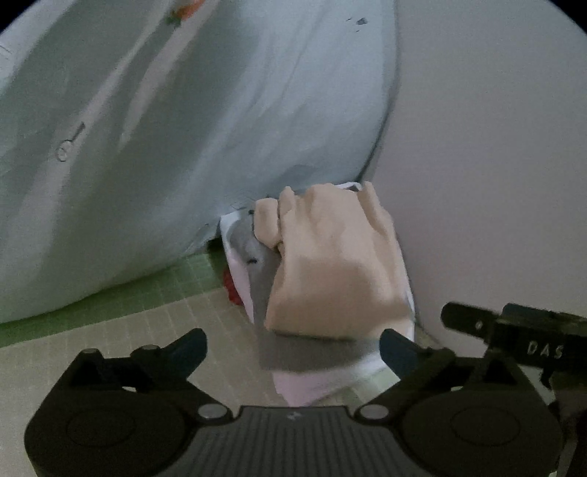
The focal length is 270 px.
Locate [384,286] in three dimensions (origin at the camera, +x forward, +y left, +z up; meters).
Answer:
(0.368, -0.128, -0.030)

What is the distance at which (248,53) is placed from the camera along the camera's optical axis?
265mm

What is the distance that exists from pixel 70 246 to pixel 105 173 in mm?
116

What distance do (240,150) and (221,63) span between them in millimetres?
134

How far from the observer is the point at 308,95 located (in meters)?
0.352

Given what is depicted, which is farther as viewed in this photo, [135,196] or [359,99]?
[359,99]

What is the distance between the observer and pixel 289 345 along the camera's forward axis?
0.313 m

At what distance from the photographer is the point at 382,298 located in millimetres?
358

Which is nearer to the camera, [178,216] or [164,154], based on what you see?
[164,154]

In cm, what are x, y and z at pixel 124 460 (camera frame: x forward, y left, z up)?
(3.7, 3.4, -4.0)

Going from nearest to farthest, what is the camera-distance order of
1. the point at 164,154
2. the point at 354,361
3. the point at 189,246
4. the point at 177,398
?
the point at 177,398
the point at 164,154
the point at 354,361
the point at 189,246

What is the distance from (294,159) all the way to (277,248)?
0.162m

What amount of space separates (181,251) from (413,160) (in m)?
0.447

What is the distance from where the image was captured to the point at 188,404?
0.062 meters

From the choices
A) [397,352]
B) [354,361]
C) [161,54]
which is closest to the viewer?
[397,352]

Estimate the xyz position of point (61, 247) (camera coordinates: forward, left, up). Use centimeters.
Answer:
(26.8, 30.9, 2.4)

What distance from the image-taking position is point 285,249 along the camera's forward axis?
0.355m

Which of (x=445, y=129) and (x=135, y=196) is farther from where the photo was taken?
(x=445, y=129)

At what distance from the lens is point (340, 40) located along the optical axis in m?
0.317

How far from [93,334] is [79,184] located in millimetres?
228

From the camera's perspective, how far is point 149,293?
16.91 inches

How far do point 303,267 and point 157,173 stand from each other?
227mm

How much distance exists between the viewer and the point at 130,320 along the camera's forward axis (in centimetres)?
37.3
